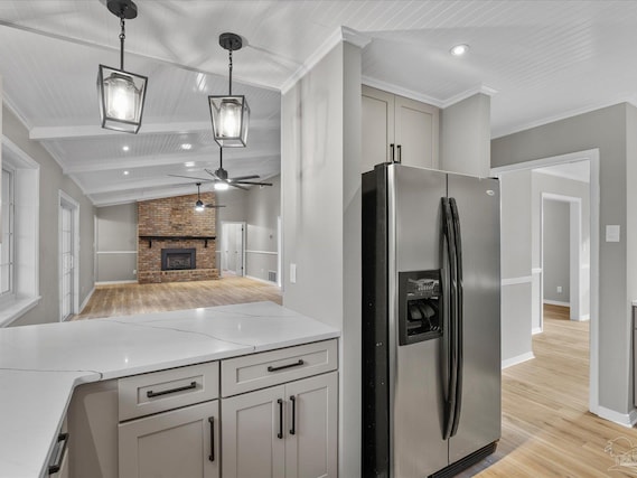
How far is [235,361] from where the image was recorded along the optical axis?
58.7 inches

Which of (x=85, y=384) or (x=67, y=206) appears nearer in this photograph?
(x=85, y=384)

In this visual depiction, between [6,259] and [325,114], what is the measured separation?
315cm

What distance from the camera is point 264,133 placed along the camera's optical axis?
4.71m

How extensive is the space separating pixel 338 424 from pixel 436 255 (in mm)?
1028

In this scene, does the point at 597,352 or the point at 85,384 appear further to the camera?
the point at 597,352

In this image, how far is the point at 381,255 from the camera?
6.02ft

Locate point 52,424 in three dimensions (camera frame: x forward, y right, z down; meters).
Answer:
(0.91, -0.70, 0.49)

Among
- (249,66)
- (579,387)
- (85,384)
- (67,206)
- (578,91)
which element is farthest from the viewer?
(67,206)

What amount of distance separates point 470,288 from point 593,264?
60.8 inches

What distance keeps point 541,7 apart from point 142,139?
12.6ft

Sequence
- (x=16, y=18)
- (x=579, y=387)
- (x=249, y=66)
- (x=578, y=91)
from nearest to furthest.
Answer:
(x=16, y=18) < (x=249, y=66) < (x=578, y=91) < (x=579, y=387)

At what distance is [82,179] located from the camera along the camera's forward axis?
594 cm

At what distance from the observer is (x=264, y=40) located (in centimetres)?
181

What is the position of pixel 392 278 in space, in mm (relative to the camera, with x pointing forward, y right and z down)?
(1774, 374, 199)

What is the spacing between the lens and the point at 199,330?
1.77 m

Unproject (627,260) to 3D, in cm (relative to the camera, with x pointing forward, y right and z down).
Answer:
(265, 231, 16)

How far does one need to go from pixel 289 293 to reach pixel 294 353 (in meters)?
0.66

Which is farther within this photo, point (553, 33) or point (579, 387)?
point (579, 387)

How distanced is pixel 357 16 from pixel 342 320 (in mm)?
1478

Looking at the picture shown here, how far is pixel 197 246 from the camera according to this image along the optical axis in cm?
1101

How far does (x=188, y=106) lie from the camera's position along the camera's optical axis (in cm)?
307

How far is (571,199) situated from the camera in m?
5.82
